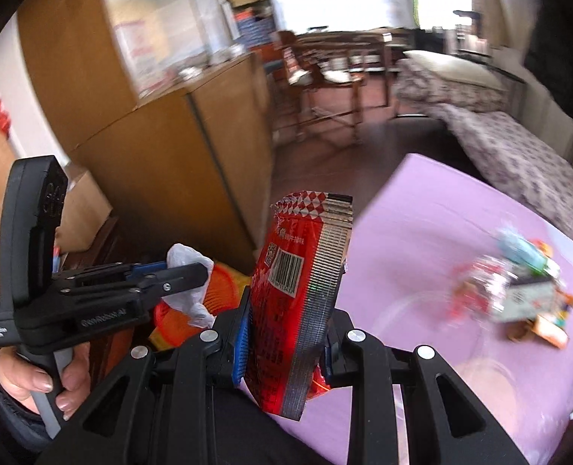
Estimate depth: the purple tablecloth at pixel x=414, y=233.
287 mm.
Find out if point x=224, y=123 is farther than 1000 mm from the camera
No.
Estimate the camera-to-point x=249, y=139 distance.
874 mm.
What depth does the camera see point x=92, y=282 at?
136 mm.
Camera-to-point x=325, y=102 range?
2035 mm.
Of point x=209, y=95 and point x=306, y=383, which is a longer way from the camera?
Point x=209, y=95.
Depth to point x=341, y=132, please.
1548 mm.
